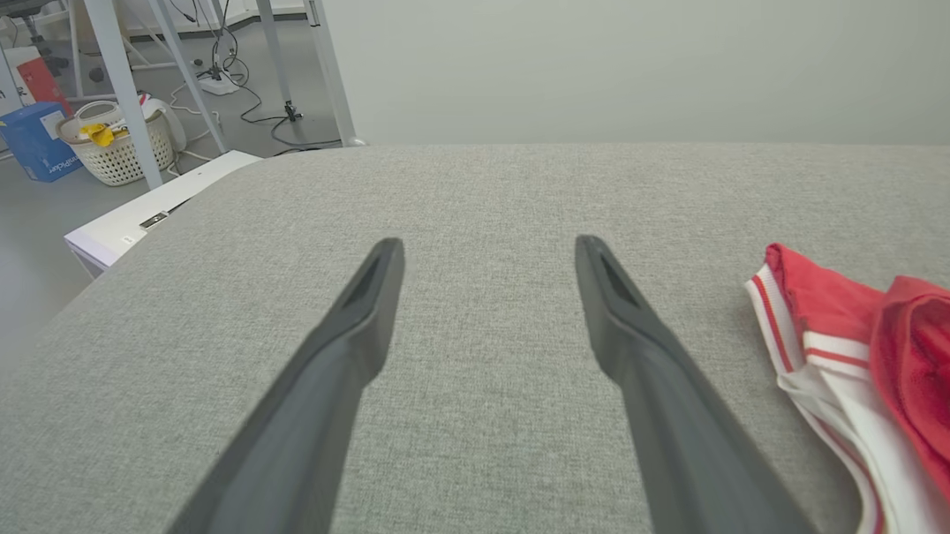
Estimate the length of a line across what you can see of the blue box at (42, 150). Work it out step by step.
Real size ≈ 21.1 cm
Opposite edges: (26, 107), (54, 179)
Size in pixels = √((54 − 26)² + (179 − 107)²) = 77 px
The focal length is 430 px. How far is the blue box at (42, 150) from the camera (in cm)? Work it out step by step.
Depth = focal length × real size ÷ size in pixels = 430 × 21.1 ÷ 77 = 117.8 cm
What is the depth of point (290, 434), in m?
0.063
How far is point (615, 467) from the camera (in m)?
0.161
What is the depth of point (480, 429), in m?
0.177
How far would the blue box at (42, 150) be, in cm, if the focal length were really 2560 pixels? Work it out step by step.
Depth = focal length × real size ÷ size in pixels = 2560 × 21.1 ÷ 77 = 701.5 cm
